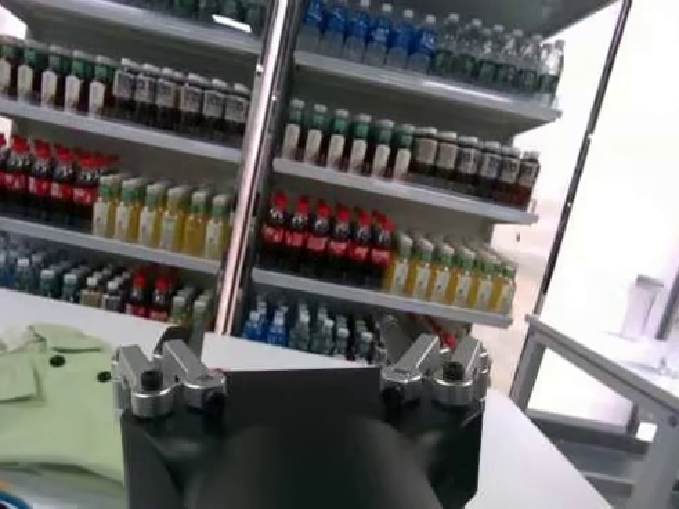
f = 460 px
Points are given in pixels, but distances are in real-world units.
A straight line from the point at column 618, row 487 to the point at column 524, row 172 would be 1.06m long.
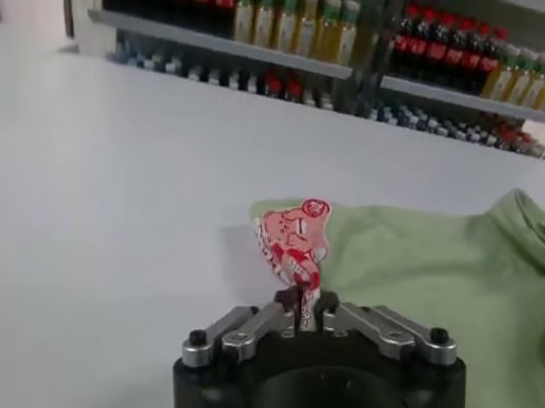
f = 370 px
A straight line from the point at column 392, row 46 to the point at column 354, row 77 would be 0.16m long.
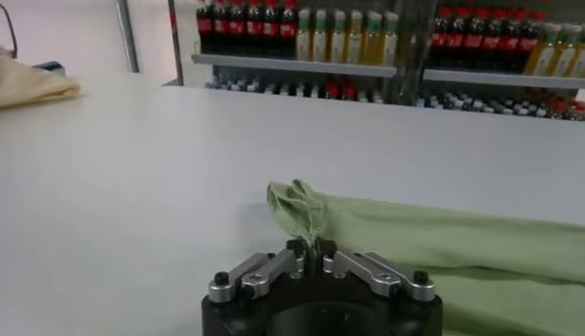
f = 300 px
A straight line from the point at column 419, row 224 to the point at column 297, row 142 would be 0.19m long.
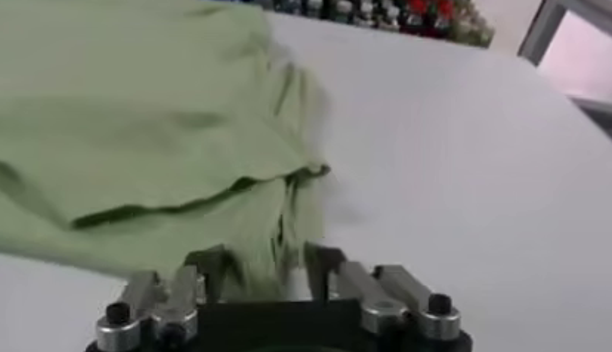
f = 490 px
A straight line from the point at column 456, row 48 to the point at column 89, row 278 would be 0.46m long.
